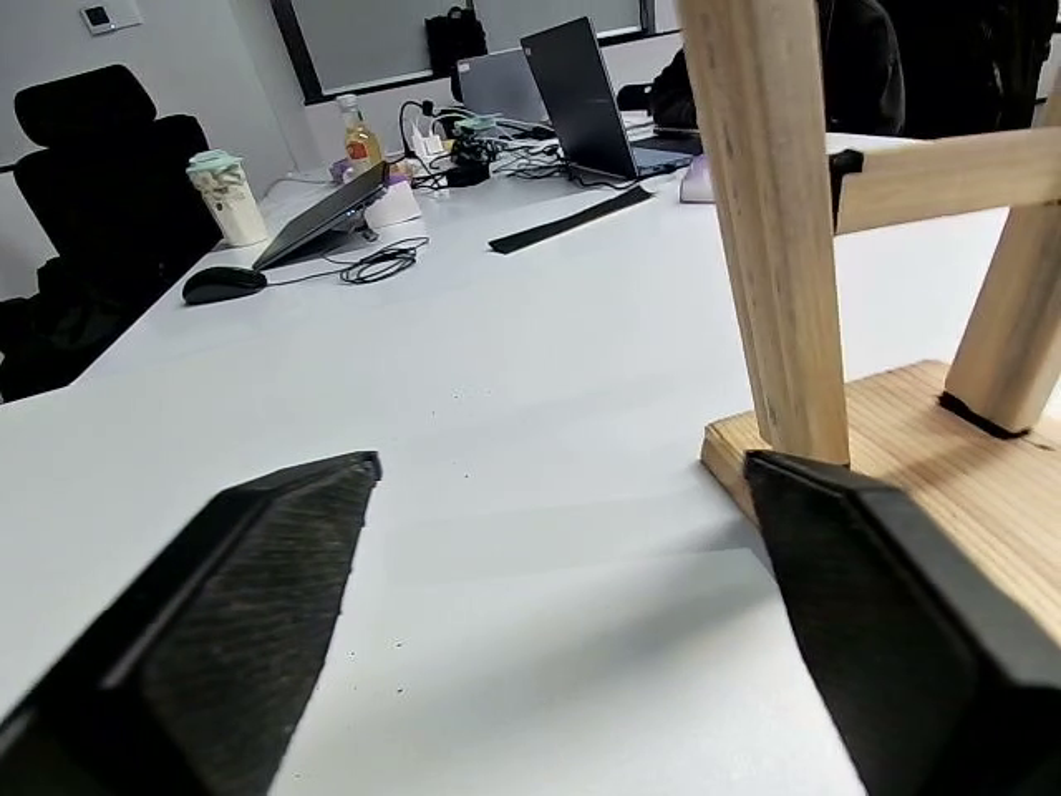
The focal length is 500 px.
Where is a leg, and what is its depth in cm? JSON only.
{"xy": [750, 48], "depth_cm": 12.7}
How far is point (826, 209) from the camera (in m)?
0.147
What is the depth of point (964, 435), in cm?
23.0
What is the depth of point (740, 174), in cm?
15.1
